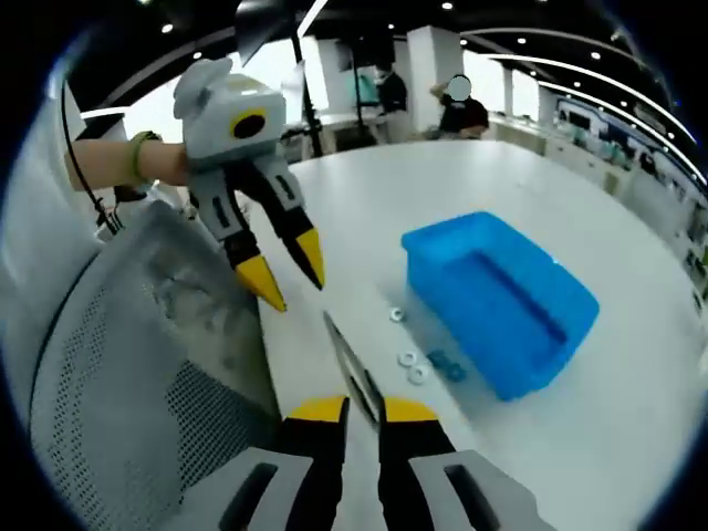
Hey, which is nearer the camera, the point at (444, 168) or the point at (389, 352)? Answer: The point at (389, 352) is nearer the lens.
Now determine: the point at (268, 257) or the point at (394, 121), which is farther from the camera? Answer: The point at (394, 121), it's more distant.
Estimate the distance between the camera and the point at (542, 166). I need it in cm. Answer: It's roughly 57.6 centimeters from the lens.
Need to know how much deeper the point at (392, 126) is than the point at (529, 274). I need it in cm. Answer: Roughly 172.0 centimeters.
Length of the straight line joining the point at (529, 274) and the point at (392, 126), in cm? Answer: Somewhere around 229.6 centimeters.
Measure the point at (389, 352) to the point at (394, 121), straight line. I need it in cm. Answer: Roughly 236.9 centimeters in a straight line.
